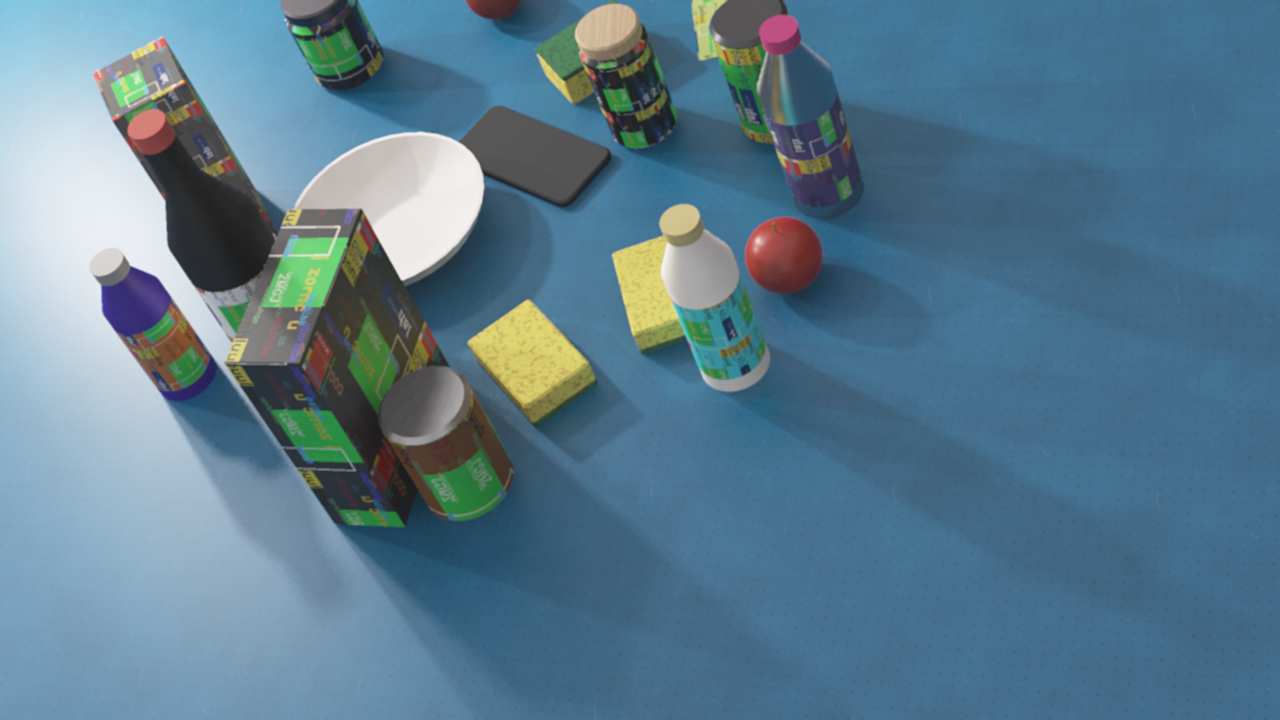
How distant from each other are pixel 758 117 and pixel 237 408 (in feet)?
1.65

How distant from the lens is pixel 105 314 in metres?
1.75

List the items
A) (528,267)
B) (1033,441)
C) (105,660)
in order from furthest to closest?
(528,267)
(105,660)
(1033,441)

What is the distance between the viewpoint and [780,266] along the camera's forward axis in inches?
65.61

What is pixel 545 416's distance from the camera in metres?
1.69

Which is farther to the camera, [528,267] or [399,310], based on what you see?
[528,267]

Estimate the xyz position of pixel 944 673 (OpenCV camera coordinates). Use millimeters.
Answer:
(209, 215, 1457)

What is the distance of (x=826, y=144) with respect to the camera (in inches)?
66.28

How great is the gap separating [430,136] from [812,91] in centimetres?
39.7

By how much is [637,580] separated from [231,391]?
0.44 m

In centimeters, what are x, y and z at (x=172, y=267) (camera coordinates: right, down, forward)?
(-42.4, -8.4, 192.9)

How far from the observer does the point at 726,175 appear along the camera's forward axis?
71.19 inches

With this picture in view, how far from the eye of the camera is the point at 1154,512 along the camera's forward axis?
1489 mm

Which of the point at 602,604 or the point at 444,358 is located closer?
the point at 602,604

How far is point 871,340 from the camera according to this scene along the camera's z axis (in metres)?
1.65

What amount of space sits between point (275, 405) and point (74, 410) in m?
0.36

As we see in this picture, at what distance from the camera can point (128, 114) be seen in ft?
5.80
